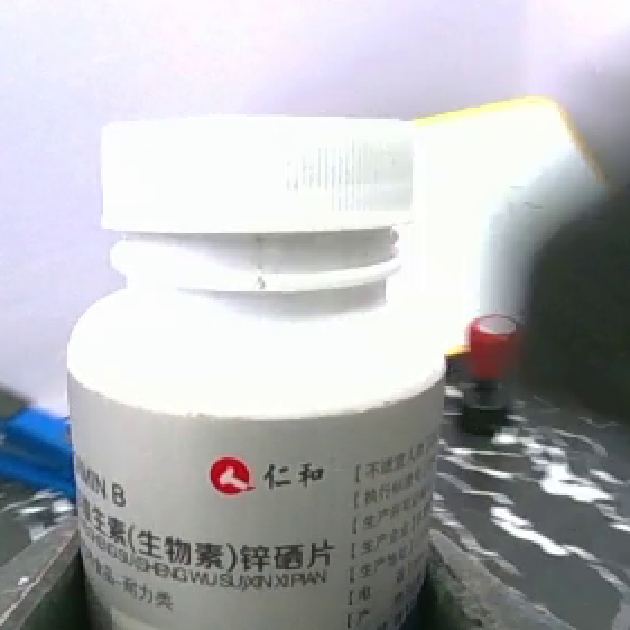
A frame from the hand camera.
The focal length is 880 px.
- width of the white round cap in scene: 1.3cm
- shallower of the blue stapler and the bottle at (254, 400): the bottle
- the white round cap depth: 9.5cm
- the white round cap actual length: 3.6cm
